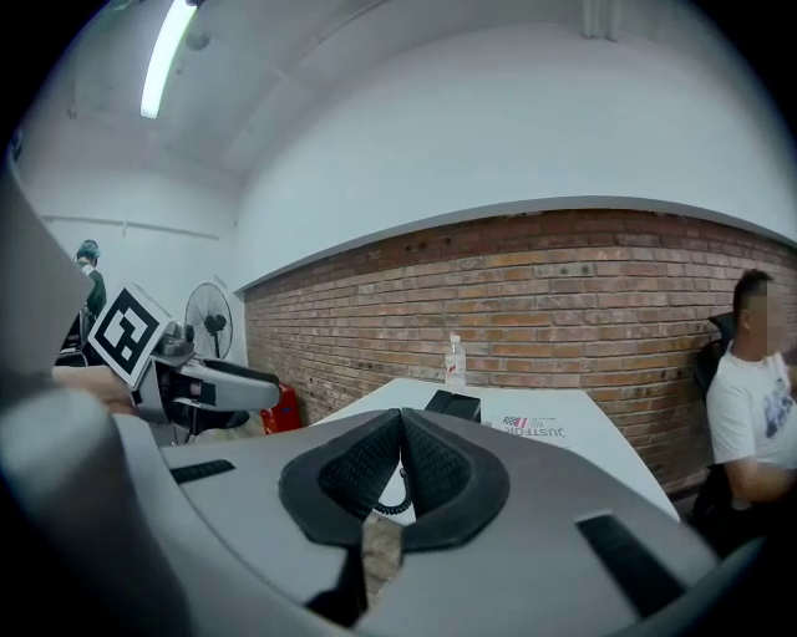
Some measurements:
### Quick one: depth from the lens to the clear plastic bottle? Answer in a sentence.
The clear plastic bottle is at a depth of 24.2 inches.

